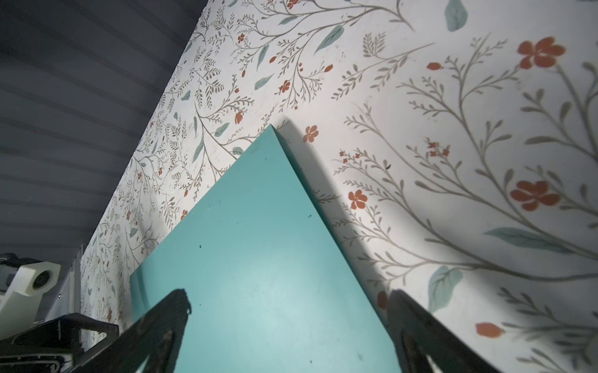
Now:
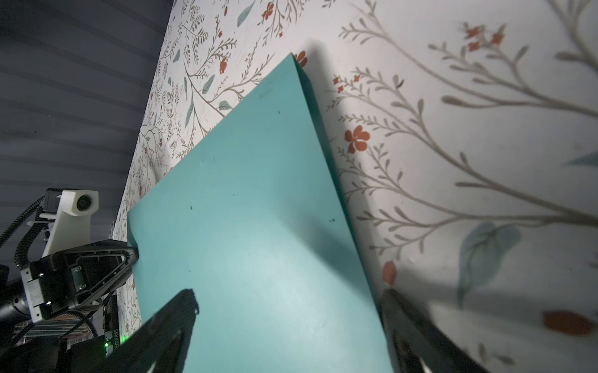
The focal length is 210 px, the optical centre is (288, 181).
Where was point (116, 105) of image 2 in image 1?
[110, 128]
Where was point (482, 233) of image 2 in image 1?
[441, 273]
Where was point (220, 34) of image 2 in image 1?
[236, 91]
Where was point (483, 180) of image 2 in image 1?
[440, 238]
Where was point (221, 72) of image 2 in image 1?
[237, 122]
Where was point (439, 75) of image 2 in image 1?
[413, 166]
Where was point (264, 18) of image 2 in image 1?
[281, 90]
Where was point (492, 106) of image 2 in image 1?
[444, 193]
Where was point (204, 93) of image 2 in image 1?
[216, 136]
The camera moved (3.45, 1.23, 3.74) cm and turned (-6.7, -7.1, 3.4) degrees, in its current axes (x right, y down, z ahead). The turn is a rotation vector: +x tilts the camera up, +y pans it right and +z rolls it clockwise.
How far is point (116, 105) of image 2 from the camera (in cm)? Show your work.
Match in image 1: (110, 128)
Lens distortion: small
Without the rotation = (110, 128) rotated by (6.7, 7.1, -3.4) degrees = (143, 117)
Parallax in x = 143 - 116 = 27 px
Pixels from centre = 143 - 288 = -145 px
Depth = (focal length * move right - pixels from centre * move ahead) / parallax = (210 * 3.45 - (-145) * 3.74) / 27 = (724.5 - (-542.3)) / 27 = 1266.8 / 27 = 46.9 cm
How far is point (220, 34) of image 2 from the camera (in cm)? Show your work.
Match in image 1: (236, 91)
Lens distortion: small, but non-square pixels can throw off triangulation
Depth ~ 24.1 cm
